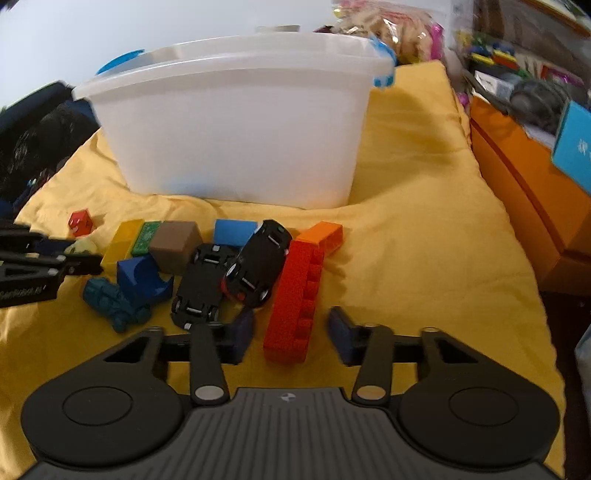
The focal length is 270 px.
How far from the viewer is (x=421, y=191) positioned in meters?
0.26

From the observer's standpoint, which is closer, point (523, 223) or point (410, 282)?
point (410, 282)

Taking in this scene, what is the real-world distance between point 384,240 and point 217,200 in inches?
6.14

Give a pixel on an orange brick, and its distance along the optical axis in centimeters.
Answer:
(323, 236), 19.0 centimeters

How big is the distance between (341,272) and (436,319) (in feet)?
0.24

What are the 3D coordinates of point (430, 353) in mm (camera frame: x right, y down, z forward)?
(41, 32, 71)

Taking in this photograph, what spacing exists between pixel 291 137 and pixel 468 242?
0.17 m

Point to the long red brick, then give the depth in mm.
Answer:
[296, 301], 152 mm

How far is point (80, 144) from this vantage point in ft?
2.46

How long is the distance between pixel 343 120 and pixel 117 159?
0.745 feet

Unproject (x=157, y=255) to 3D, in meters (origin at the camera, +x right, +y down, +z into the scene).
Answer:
(-0.096, 0.005, 0.179)

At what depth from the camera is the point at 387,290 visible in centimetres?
17.8

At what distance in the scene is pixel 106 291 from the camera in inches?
6.41

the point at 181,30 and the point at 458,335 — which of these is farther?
the point at 181,30

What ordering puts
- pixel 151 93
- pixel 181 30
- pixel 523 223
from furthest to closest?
1. pixel 181 30
2. pixel 523 223
3. pixel 151 93

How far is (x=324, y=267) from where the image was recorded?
0.20 meters

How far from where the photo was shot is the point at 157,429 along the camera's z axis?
41mm

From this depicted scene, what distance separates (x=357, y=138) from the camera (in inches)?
7.49

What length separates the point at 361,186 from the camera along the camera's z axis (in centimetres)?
27.1
